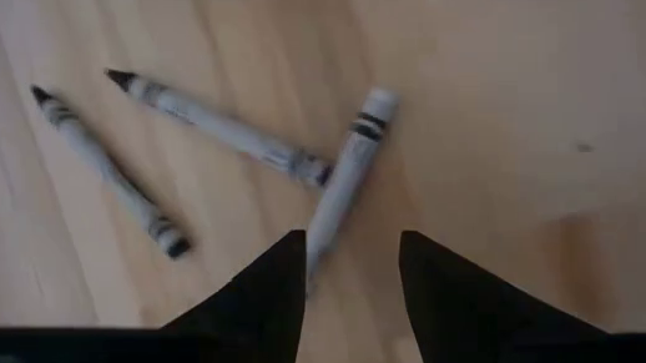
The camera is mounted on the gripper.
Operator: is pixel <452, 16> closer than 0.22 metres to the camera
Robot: yes
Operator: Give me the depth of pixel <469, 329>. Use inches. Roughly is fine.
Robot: Maybe 3 inches.
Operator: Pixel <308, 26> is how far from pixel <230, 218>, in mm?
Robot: roughly 69 millimetres
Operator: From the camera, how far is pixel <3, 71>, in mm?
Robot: Pixel <3, 71> sits about 166 millimetres away.
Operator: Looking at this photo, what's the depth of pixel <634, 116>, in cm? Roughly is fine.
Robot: 10 centimetres.
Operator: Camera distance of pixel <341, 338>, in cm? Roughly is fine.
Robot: Pixel <341, 338> sits about 13 centimetres away.
